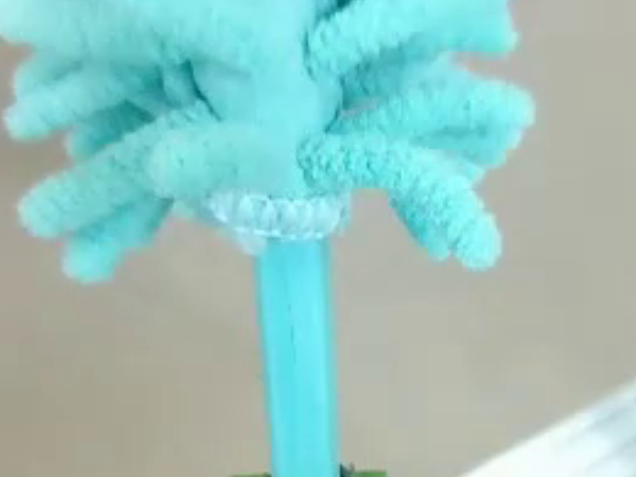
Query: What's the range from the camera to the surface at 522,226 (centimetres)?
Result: Estimated at 41.2 centimetres.
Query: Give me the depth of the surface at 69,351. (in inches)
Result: Roughly 15.0 inches.
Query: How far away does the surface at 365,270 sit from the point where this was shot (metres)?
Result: Depth: 0.401 metres.
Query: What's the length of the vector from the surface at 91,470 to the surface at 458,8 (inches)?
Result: It's about 13.1 inches.
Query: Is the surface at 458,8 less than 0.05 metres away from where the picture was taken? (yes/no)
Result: No
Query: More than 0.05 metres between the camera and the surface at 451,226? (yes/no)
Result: Yes
